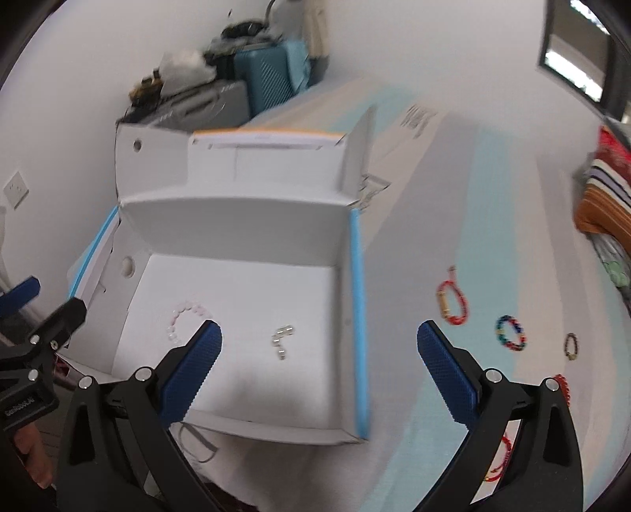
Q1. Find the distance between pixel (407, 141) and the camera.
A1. It's roughly 0.66 m from the lens.

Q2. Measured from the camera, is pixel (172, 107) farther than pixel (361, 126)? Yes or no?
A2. yes

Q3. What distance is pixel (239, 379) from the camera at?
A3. Roughly 0.25 m from the viewpoint.

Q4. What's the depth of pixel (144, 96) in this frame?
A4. It's 0.49 m away.

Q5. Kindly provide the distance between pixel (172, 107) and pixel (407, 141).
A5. 0.74 m

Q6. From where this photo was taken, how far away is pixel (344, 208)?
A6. That's 0.27 m.

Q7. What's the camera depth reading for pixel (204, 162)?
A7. Depth: 0.45 m.

